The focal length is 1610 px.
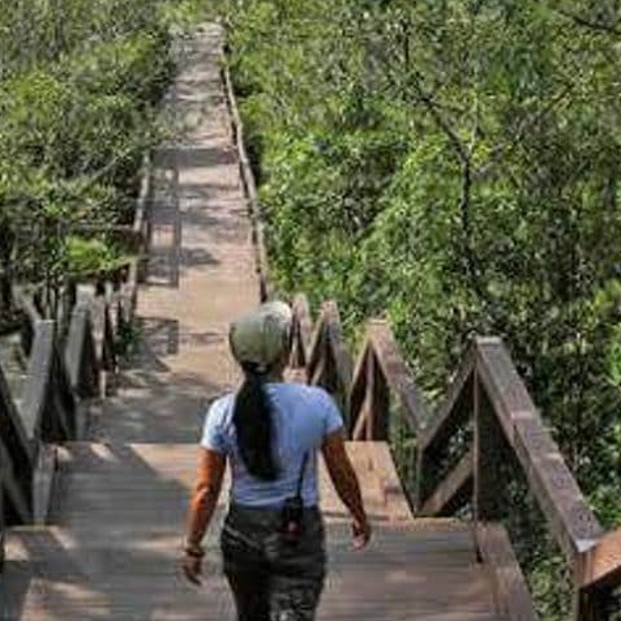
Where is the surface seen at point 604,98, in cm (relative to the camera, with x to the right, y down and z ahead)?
(155, -112, 863)

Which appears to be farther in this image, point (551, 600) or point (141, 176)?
point (141, 176)

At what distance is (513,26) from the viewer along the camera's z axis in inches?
317

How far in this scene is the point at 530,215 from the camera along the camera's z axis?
8714 millimetres

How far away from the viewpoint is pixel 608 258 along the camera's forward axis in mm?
8555

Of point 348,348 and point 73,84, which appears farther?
point 73,84

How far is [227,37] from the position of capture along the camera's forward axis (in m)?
32.7

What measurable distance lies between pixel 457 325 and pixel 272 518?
4.79 meters

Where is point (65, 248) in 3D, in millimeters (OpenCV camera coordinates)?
(-3156, -800, 20613)

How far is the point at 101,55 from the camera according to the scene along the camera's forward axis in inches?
885

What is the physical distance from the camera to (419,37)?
9.72 m

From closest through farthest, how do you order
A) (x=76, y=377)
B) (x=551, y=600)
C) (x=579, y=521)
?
(x=579, y=521)
(x=551, y=600)
(x=76, y=377)

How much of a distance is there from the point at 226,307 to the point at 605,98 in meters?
14.2

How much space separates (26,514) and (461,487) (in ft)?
6.53

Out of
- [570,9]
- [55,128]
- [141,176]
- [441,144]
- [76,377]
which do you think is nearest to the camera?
[570,9]

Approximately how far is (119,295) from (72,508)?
44.4 ft

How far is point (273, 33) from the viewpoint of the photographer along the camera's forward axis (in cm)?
2263

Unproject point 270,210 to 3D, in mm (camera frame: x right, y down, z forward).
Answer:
(-398, -991, 15994)

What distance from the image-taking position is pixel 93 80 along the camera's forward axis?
73.2 feet

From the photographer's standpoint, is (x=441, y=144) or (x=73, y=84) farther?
(x=73, y=84)

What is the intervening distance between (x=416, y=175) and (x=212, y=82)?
31.4 meters

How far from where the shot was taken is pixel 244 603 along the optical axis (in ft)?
15.4

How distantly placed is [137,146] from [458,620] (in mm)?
19015
